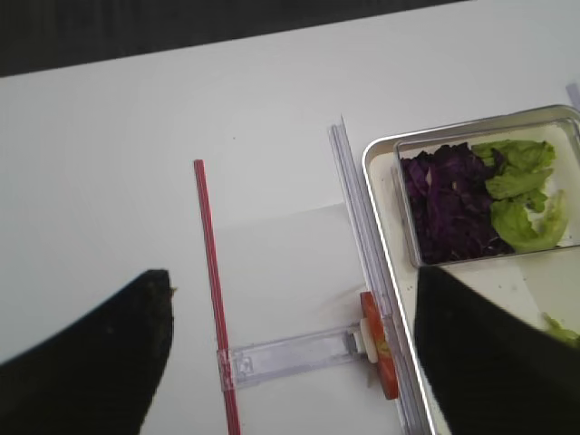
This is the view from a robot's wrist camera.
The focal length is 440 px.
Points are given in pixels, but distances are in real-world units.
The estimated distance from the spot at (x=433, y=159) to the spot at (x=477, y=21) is 215 mm.
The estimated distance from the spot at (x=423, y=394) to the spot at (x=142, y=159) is 391 mm.
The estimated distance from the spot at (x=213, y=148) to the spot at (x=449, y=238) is 282 mm.
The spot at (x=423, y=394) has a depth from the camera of 427 mm.
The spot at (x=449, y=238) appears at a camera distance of 461 mm.
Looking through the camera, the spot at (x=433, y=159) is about 476 mm away.
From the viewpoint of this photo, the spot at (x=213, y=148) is 524 mm away.
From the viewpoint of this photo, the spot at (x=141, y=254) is 490 mm away.
